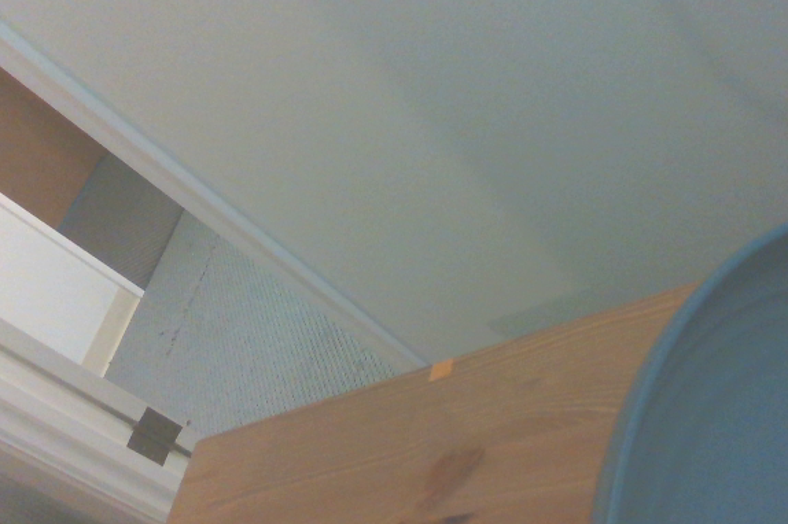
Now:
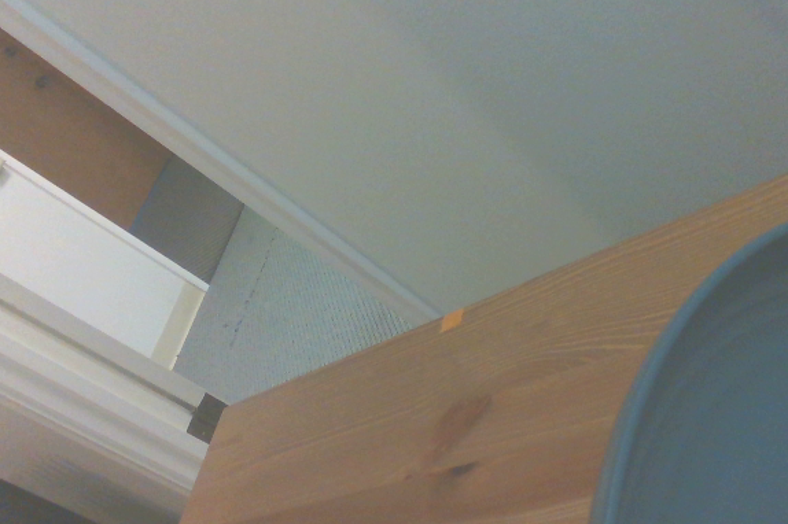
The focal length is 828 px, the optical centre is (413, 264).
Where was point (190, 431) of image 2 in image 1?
[130, 445]
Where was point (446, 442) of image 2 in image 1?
[440, 491]
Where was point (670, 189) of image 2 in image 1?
[631, 237]
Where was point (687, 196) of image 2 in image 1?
[646, 244]
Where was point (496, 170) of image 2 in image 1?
[468, 211]
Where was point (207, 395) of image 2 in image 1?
[149, 409]
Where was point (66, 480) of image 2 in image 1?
[0, 494]
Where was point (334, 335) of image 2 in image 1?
[277, 348]
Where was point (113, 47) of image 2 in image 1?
[94, 75]
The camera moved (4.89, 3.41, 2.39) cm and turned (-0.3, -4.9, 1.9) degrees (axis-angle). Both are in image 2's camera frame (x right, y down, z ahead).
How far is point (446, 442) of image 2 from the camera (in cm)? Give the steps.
Match in image 1: (440, 491)
Lens distortion: small
With the camera's turn undone = (440, 491) rotated by (0.3, 4.9, -1.9) degrees = (519, 486)
Disparity in x = 519 − 446 = 73 px
Pixels from centre = 519 − 413 = 106 px
Depth = (focal length × move right − pixels from centre × move ahead) ÷ disparity = (828 × 4.89 − 106 × 2.39) ÷ 73 = (4048.92 − 253.34) ÷ 73 = 3795.58 ÷ 73 = 52.0 cm
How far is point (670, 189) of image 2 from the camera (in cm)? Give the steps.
Match in image 1: (631, 237)
Lens distortion: small
With the camera's turn undone = (631, 237) rotated by (0.3, 4.9, -1.9) degrees = (708, 223)
Disparity in x = 708 − 670 = 38 px
Pixels from centre = 708 − 413 = 295 px
Depth = (focal length × move right − pixels from centre × move ahead) ÷ disparity = (828 × 4.89 − 295 × 2.39) ÷ 38 = (4048.92 − 705.05) ÷ 38 = 3343.87 ÷ 38 = 88.0 cm
